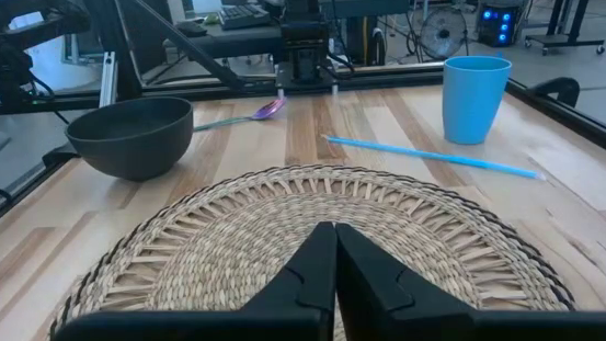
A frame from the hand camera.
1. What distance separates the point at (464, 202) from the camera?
approx. 36.0cm
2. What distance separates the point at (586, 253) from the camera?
approx. 29.3cm
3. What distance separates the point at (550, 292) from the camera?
approx. 25.5cm
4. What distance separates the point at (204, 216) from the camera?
approx. 37.2cm
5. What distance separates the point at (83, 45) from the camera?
approx. 353.9cm
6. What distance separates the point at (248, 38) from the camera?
approx. 106.7cm
